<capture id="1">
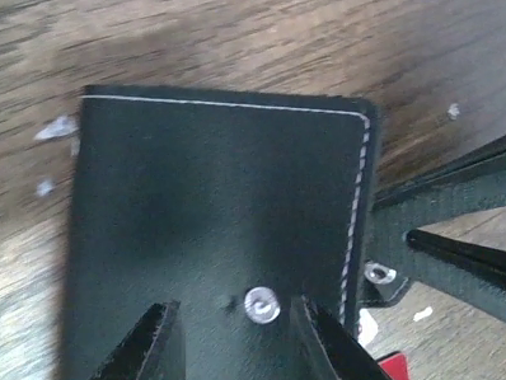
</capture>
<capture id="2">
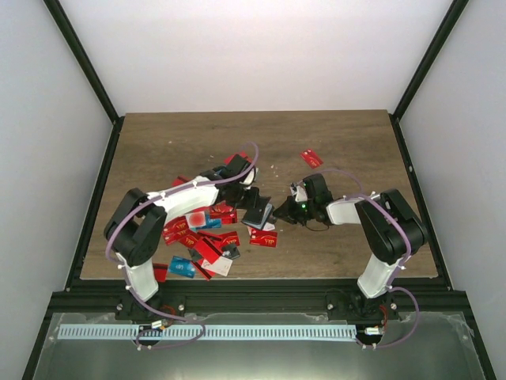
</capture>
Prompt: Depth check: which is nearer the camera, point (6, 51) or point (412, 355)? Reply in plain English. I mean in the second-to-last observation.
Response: Point (6, 51) is in front.

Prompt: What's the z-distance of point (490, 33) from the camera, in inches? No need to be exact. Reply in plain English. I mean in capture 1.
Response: 8 in.

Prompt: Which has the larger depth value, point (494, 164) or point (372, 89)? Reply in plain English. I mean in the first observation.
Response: It's point (372, 89).

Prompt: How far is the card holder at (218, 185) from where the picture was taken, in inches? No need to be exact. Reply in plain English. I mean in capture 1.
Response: Depth: 5 in.

